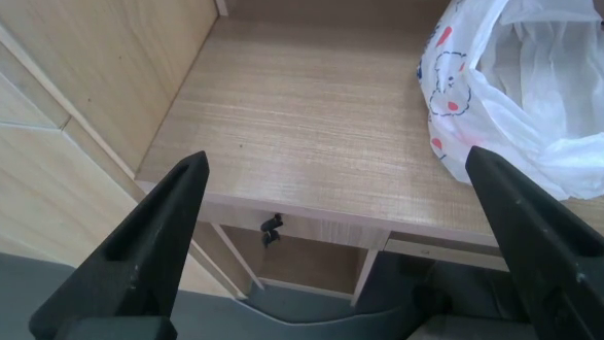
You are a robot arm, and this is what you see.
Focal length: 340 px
the spot at <74, 189> camera depth - 429mm
the spot at <119, 79> z-depth - 366mm
the spot at <54, 178> depth (from camera) - 410mm
the spot at <29, 101>-to-spot at <113, 173> depth gap - 107mm
the spot at <48, 192> range from camera - 451mm
the spot at <52, 34> camera range - 279mm
the spot at <119, 79> distance from the spot at <48, 192> - 210mm
